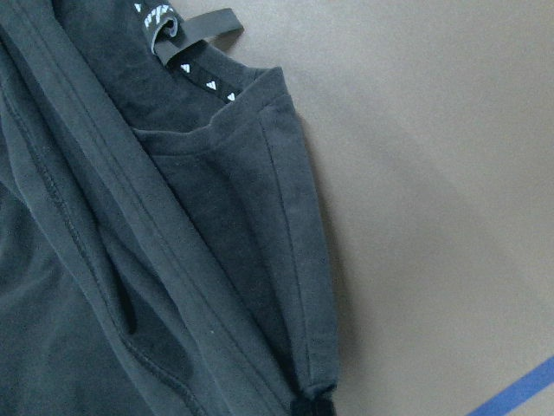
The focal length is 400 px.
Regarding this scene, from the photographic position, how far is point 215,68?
239 mm

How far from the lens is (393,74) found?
0.722 ft

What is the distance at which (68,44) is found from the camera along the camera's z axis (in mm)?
236

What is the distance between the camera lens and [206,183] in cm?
22.4

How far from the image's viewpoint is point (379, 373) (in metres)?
0.214

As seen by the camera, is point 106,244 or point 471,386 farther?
point 106,244

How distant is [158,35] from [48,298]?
0.175 meters

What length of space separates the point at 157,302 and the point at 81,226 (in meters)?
0.061

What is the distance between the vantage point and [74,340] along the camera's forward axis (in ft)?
0.785

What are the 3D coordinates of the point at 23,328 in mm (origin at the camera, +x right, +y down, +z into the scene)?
(-157, 75, 246)

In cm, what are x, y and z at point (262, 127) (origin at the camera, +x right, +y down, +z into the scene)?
(-0.8, -4.2, 21.5)

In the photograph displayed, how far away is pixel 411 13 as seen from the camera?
219 mm

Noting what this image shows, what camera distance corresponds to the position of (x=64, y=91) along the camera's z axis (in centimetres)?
22.6

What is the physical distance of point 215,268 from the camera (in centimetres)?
19.6

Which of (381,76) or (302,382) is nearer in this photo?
(302,382)

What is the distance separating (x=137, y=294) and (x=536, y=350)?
208mm

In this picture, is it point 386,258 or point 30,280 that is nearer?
point 386,258

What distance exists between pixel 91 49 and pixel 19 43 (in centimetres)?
3.9

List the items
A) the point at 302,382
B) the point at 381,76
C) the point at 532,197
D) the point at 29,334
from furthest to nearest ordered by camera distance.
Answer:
the point at 29,334 → the point at 381,76 → the point at 532,197 → the point at 302,382

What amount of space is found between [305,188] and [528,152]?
0.378 feet

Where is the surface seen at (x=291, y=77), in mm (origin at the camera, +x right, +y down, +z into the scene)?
(8, -75, 233)

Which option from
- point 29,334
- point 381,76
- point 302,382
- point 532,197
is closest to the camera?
point 302,382

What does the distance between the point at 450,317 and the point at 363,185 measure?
8.2 cm
